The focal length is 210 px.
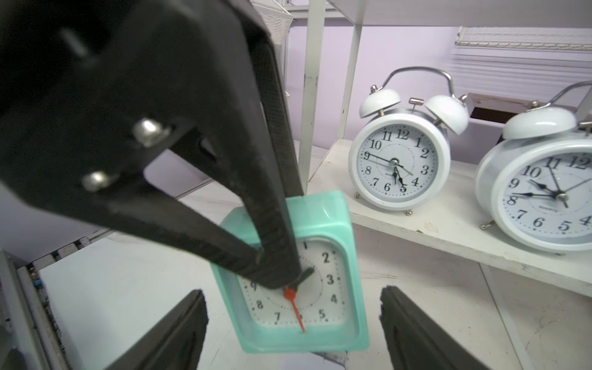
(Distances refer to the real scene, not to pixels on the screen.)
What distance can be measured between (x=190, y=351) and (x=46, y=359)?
1.000ft

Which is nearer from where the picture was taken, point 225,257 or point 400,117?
point 225,257

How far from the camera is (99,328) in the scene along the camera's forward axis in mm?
257

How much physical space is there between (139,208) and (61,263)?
43.4cm

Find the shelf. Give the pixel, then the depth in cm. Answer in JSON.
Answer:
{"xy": [433, 231], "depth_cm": 18.7}

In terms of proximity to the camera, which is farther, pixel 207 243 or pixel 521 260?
pixel 521 260

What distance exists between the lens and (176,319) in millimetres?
78

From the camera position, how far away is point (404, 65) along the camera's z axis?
1.790ft

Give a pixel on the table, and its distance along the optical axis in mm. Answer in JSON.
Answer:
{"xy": [111, 288], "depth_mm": 299}

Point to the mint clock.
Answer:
(323, 288)

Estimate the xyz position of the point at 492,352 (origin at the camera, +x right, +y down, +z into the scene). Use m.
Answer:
(0.248, 0.199, 0.257)

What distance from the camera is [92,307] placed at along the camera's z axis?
27.6 cm

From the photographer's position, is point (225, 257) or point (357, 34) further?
point (357, 34)

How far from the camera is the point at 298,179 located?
0.332 ft

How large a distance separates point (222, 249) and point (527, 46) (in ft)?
2.178

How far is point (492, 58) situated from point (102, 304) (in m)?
0.823

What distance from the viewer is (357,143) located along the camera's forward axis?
18.9cm

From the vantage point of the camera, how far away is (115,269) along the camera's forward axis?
1.067 feet

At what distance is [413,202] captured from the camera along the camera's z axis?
0.590 ft

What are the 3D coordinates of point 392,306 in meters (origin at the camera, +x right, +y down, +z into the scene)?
(0.041, 0.049, 0.086)
